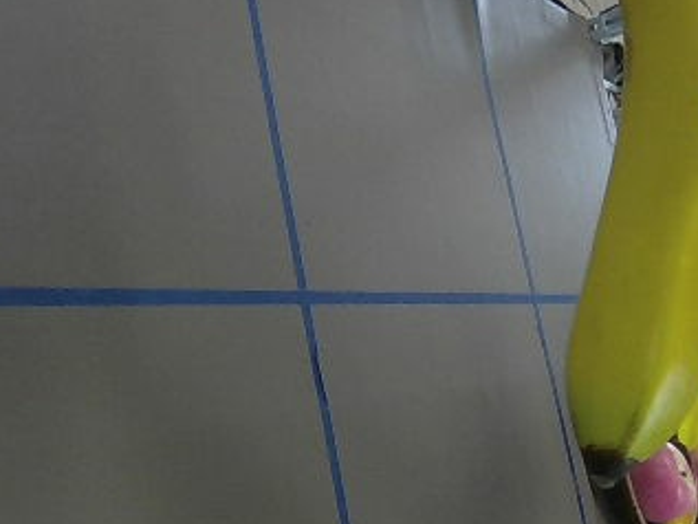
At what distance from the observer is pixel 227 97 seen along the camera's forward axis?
2.325 feet

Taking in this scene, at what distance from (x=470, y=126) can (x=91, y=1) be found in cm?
49.5

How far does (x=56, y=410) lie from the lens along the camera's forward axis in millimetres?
522

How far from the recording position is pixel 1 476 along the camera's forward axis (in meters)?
0.485

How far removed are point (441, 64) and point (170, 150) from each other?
43.7cm

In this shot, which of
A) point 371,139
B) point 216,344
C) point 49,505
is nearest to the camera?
point 49,505

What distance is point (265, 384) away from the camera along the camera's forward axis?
665mm

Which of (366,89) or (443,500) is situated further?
(366,89)

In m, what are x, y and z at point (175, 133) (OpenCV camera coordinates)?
(-0.111, -0.082, 0.653)

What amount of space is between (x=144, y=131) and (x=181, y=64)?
0.070m

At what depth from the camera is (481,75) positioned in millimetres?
1082

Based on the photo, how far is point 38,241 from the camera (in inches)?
21.27

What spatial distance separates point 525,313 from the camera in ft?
3.369

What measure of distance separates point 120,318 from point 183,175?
0.118 m

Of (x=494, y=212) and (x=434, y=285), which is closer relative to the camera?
(x=434, y=285)

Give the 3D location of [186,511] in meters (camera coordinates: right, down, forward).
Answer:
(-0.093, 0.142, 0.578)

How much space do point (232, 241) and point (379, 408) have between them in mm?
185

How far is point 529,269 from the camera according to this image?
3.494 feet

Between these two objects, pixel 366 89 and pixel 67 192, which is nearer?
pixel 67 192

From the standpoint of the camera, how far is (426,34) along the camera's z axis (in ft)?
3.278

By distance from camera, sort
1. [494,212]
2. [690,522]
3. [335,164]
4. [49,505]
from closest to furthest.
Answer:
[49,505], [335,164], [494,212], [690,522]

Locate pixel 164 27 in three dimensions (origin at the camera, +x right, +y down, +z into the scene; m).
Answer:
(-0.122, -0.154, 0.671)
